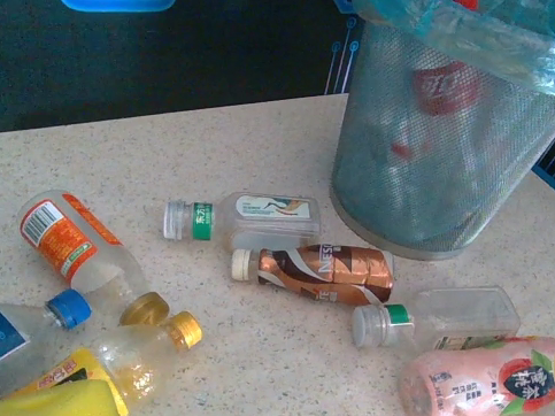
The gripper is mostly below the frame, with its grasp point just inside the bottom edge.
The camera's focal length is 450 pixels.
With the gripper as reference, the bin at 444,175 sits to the right.
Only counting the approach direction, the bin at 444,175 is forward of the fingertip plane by 0.39 metres.
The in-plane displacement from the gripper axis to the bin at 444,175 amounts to 0.11 metres to the right and 0.08 metres down.
